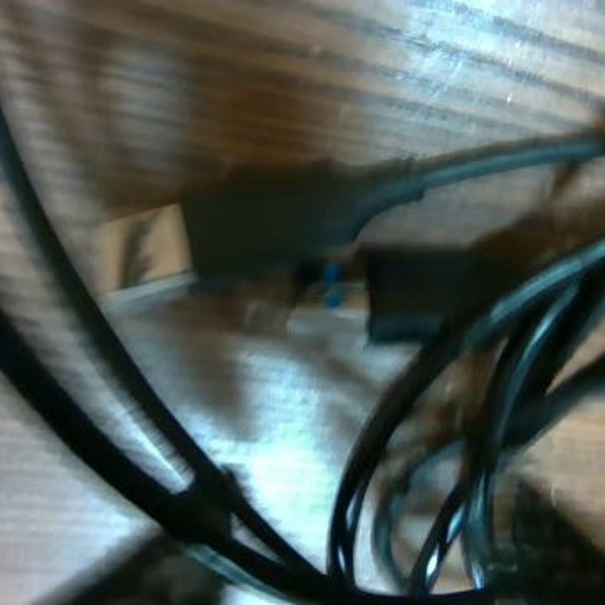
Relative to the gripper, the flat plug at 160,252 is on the left.
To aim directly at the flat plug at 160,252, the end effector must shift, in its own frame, up.
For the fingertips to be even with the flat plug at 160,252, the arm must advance 0.6 cm.
